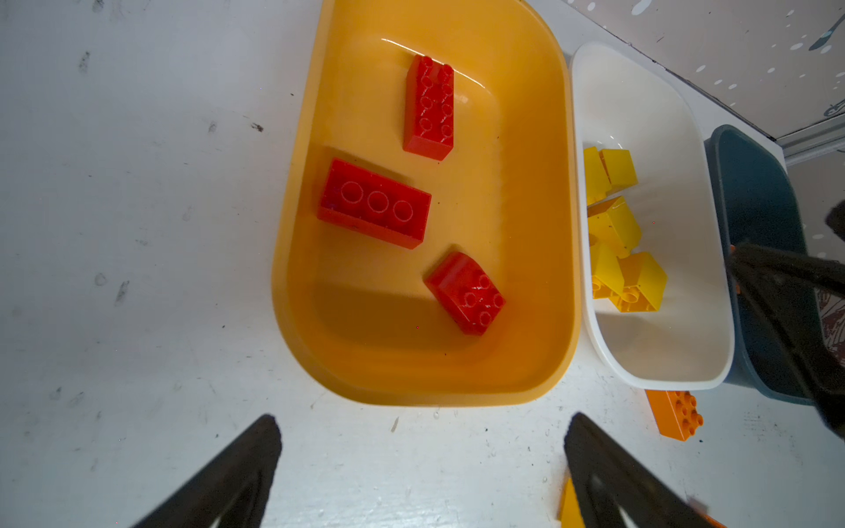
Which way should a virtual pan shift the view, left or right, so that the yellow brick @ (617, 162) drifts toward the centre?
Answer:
Right.
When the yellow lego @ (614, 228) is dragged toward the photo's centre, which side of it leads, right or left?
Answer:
Left.
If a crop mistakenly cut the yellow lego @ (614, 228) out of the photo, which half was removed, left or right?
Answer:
Right.
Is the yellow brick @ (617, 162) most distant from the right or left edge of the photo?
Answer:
Left.
